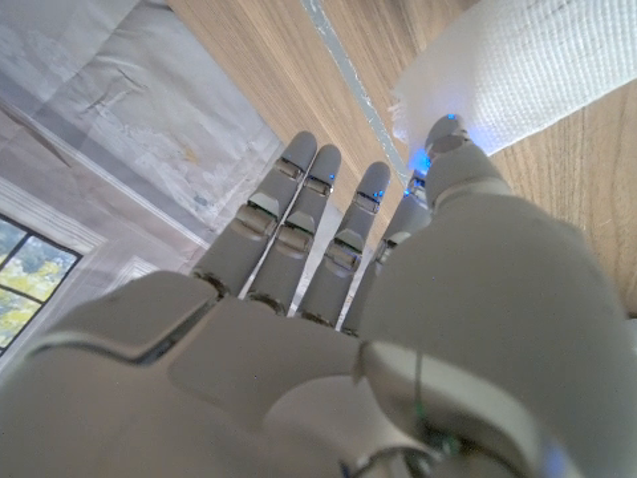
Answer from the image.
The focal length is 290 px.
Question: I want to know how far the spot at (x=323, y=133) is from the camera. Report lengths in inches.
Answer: 14.6 inches

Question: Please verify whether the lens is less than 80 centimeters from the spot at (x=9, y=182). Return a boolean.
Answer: true

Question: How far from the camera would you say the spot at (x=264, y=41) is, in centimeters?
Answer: 29.3 centimeters

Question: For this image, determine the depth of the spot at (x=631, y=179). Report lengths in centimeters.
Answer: 15.5 centimeters

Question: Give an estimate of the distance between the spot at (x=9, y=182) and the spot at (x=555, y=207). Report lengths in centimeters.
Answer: 52.3 centimeters

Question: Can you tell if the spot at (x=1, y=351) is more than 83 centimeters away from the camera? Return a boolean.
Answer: false

